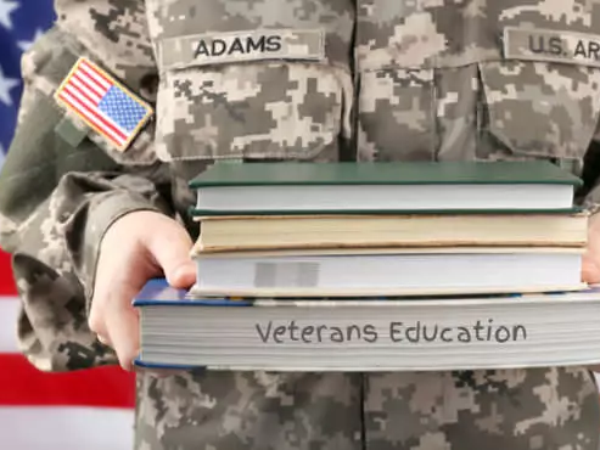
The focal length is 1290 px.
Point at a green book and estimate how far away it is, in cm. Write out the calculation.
Pixel: (382, 190)
Edge pixels: (192, 186), (579, 183)
Size in the image = sqrt((579 - 192)^2 + (186 - 183)^2) = 387 px
Actual size ≈ 22.9 cm
Depth = focal length * actual size / size in the image = 1290 * 22.9 / 387 = 76.3 cm
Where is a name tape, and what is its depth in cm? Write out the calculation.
Pixel: (242, 46)
Edge pixels: (161, 52), (323, 41)
Size in the image = sqrt((323 - 161)^2 + (52 - 41)^2) = 162 px
Actual size ≈ 12.4 cm
Depth = focal length * actual size / size in the image = 1290 * 12.4 / 162 = 98.7 cm
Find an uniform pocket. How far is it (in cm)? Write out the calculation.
Pixel: (251, 99)
Edge pixels: (158, 96), (351, 99)
Size in the image = sqrt((351 - 158)^2 + (99 - 96)^2) = 193 px
Actual size ≈ 14.8 cm
Depth = focal length * actual size / size in the image = 1290 * 14.8 / 193 = 98.9 cm
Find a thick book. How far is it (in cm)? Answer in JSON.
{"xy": [385, 331], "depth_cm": 77.4}
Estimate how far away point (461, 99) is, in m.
0.996
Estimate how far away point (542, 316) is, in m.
0.776
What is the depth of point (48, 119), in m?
1.091
